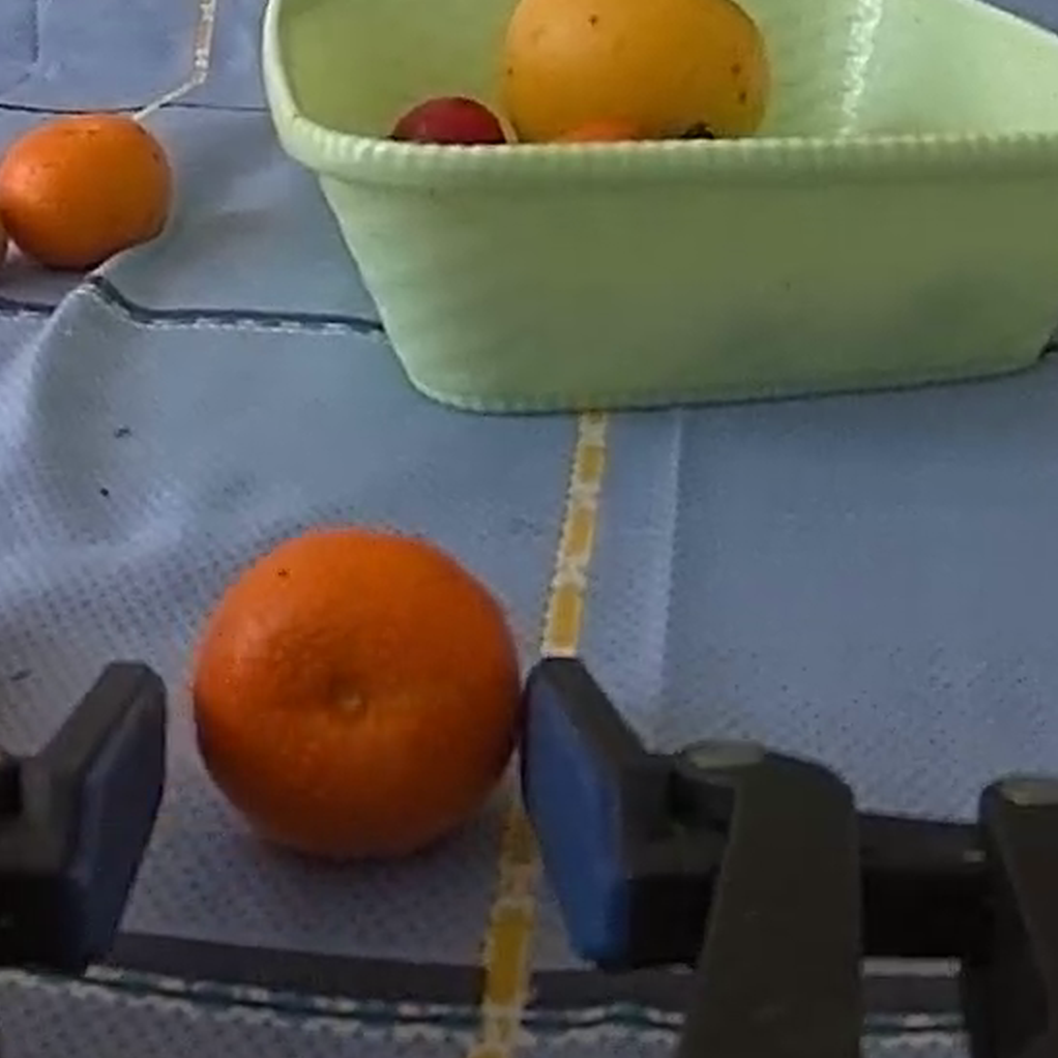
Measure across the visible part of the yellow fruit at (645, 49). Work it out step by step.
Actual span ≈ 6.0 cm
Edges: (501, 52), (764, 47)
Apparent span = sqrt((764 - 501)^2 + (52 - 47)^2) = 263 px
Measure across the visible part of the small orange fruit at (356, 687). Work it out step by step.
Actual span ≈ 3.4 cm
Edges: (356, 530), (356, 857)
Apparent span = 857 - 530 = 327 px
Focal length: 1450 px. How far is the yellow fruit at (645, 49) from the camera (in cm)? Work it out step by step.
Distance from the camera = focal length * actual span / apparent span = 1450 * 6.0 / 263 = 33.1 cm
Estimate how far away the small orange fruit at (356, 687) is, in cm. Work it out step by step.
Distance from the camera = focal length * actual span / apparent span = 1450 * 3.4 / 327 = 15.1 cm
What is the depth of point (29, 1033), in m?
0.146
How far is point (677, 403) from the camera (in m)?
0.256
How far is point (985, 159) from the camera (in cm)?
22.2
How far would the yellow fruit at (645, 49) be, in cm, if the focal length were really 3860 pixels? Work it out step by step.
Distance from the camera = focal length * actual span / apparent span = 3860 * 6.0 / 263 = 88.1 cm
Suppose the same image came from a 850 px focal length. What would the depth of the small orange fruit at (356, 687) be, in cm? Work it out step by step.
Distance from the camera = focal length * actual span / apparent span = 850 * 3.4 / 327 = 8.8 cm
